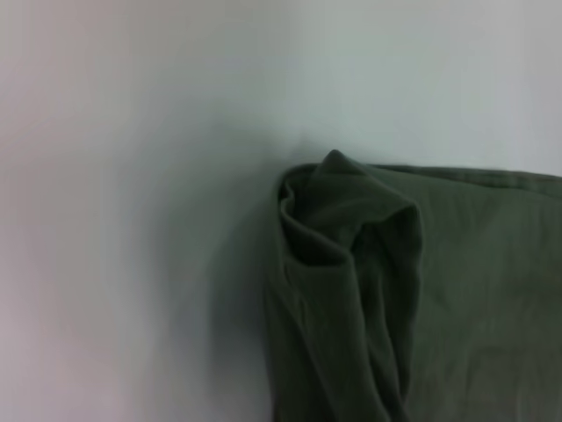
What's the camera's distance to the point at (559, 308)?
A) 171mm
B) 259mm
C) 393mm
-> C) 393mm
Need depth of the point at (397, 148) from the camera.
A) 292mm
B) 592mm
-> A) 292mm
How far is it from the point at (393, 105) over to the point at (207, 56)?
A) 377mm
B) 215mm
C) 123mm
D) 70mm
-> C) 123mm
Give me the range from the camera to the point at (32, 131).
A) 81mm
B) 162mm
C) 323mm
-> B) 162mm
Is the point at (393, 105) or is the point at (116, 37) the farther one from the camera?
A) the point at (393, 105)
B) the point at (116, 37)
-> A) the point at (393, 105)
Check: the point at (94, 314) nearer than 200mm to camera?
A) No
B) Yes
-> B) Yes
